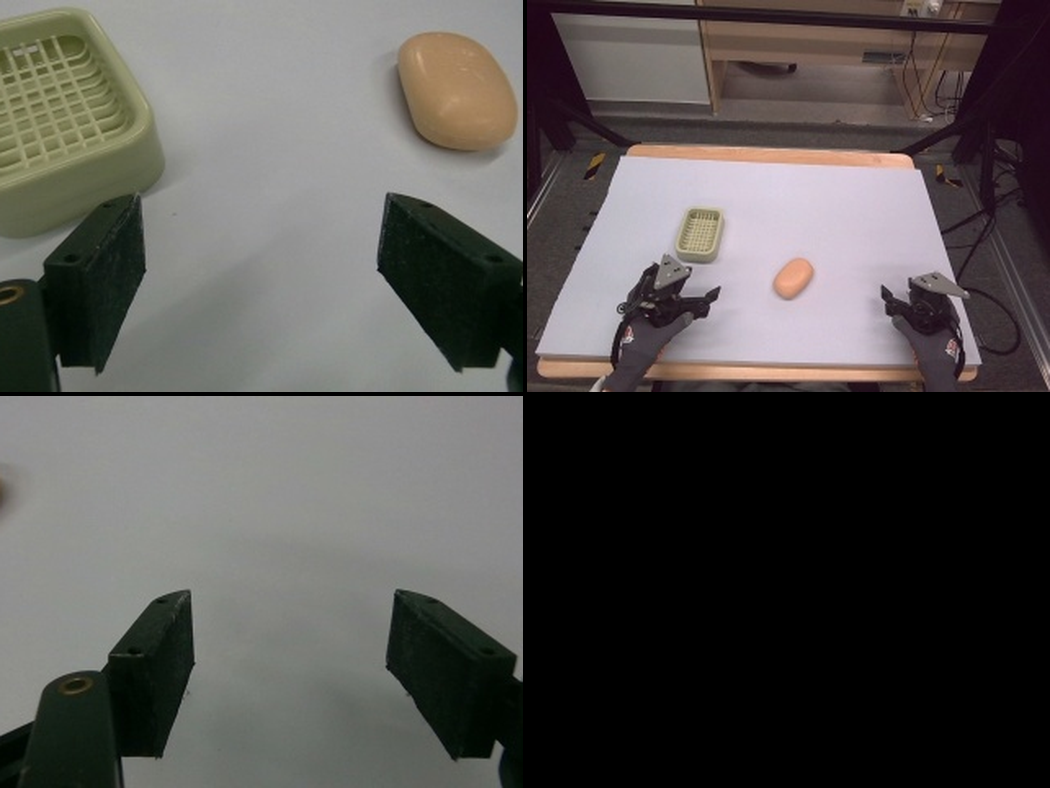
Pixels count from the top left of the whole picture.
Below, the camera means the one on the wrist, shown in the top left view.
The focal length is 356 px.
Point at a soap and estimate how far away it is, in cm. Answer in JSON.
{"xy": [456, 90], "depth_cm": 18.5}
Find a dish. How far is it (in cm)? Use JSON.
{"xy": [141, 129], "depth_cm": 15.2}
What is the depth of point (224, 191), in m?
0.173
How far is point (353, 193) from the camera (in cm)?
17.5
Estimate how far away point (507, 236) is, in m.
0.163
